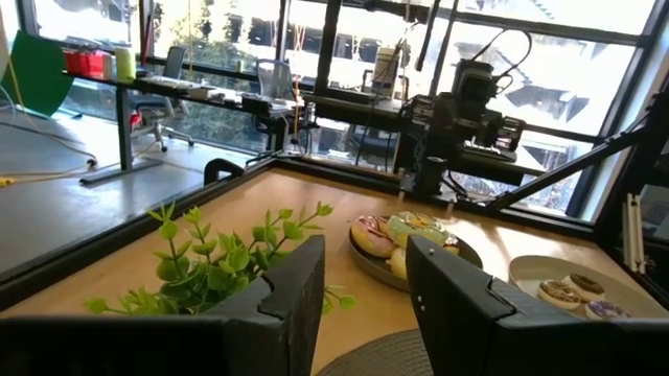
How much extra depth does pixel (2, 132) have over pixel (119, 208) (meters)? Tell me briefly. Just about 1.04 m.
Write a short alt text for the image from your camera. Robot gripper over a table with donuts and a plant
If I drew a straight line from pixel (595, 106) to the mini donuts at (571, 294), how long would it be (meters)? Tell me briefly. About 2.95 m.
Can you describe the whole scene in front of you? My black gripper fingers are over a wooden table with a dark frame, which holds a leafy green plant and two plates of donuts. Another robot arm is mounted at the far side of the table. Behind it is a bright room with desks, office chairs and tall windows.
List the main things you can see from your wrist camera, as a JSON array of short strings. ["black gripper fingers", "green leafy plant", "plates of donuts", "round grey mat", "wooden table", "robot arm", "desks", "office chairs", "large windows"]
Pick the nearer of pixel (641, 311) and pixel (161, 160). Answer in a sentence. Pixel (641, 311) is nearer.
